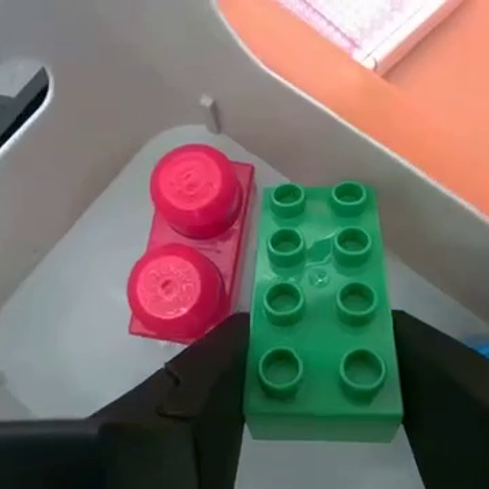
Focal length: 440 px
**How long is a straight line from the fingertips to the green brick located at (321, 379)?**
2.4cm.

